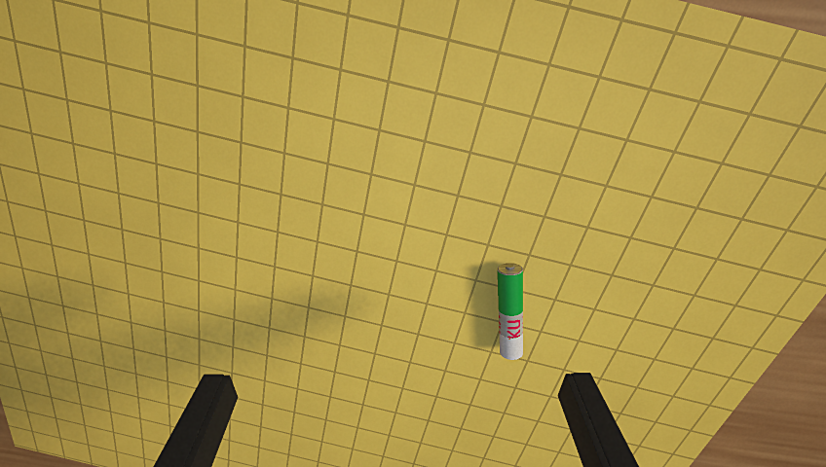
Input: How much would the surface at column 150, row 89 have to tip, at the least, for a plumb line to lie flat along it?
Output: 90 deg
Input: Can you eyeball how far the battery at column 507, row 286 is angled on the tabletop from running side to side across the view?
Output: 84 deg
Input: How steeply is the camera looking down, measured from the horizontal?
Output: 65 deg
